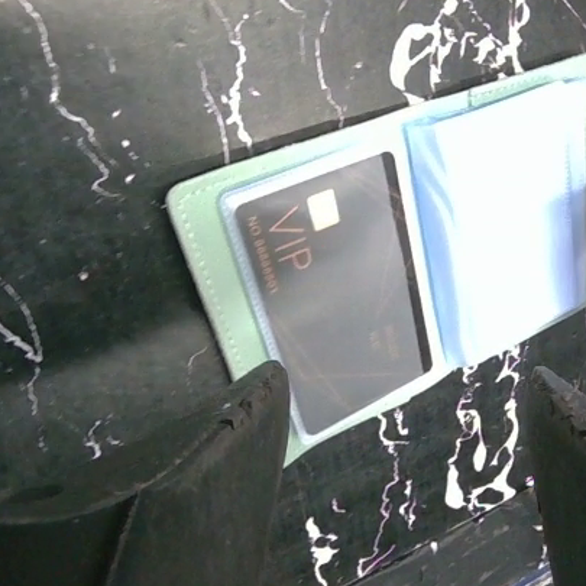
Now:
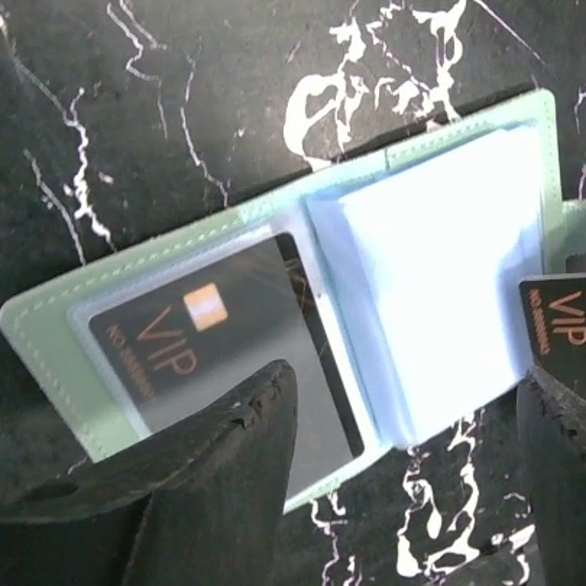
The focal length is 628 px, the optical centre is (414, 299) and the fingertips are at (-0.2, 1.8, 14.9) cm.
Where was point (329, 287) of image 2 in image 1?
[417, 206]
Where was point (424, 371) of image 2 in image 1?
[484, 297]
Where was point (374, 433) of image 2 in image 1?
[440, 351]
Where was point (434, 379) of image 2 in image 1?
[493, 305]
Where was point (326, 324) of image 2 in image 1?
[412, 240]
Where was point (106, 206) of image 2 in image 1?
[251, 116]
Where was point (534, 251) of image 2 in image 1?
[580, 195]
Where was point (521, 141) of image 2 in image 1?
[574, 93]
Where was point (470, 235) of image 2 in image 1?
[530, 172]
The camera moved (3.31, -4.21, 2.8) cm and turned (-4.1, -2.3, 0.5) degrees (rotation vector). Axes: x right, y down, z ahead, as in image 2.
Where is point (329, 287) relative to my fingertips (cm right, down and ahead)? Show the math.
Same point in image 1: (417, 206)
Lens distortion: small
Corrected for the turn = (417, 206) rotated by (4.1, 2.3, -0.5) degrees = (441, 159)
Parallax in y = 159 - 287 = -128 px
Pixels from centre = 159 - 299 = -140 px
Depth = (focal length × move down - pixels from centre × move ahead) / parallax = (628 × (-4.21) - (-140) × 2.8) / (-128) = (-2643.88 - (-392)) / (-128) = -2251.88 / (-128) = 17.6 cm
Right of the camera = (x - centre x) × depth / focal length = (329 - 414) × 17.6 / 628 = -2.4 cm
Down from the camera = (y - centre y) × depth / focal length = (287 - 299) × 17.6 / 628 = -0.3 cm
Offset = (right, down, depth) - fingertips = (-2.4, -0.3, 17.6) - (-0.2, 1.8, 14.9) = (-2.2, -2.1, 2.7) cm
Would the fingertips close on that exact spot? no
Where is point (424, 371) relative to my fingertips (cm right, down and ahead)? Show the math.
Same point in image 1: (484, 297)
Lens distortion: small
Corrected for the turn = (484, 297) rotated by (4.1, 2.3, -0.5) degrees = (510, 251)
Parallax in y = 251 - 371 = -120 px
Pixels from centre = 251 - 299 = -48 px
Depth = (focal length × move down - pixels from centre × move ahead) / parallax = (628 × (-4.21) - (-48) × 2.8) / (-120) = (-2643.88 - (-134.4)) / (-120) = -2509.48 / (-120) = 20.9 cm
Right of the camera = (x - centre x) × depth / focal length = (424 - 414) × 20.9 / 628 = 0.3 cm
Down from the camera = (y - centre y) × depth / focal length = (371 - 299) × 20.9 / 628 = 2.4 cm
Offset = (right, down, depth) - fingertips = (0.3, 2.4, 20.9) - (-0.2, 1.8, 14.9) = (0.5, 0.6, 6.0) cm
Would the fingertips close on that exact spot? no
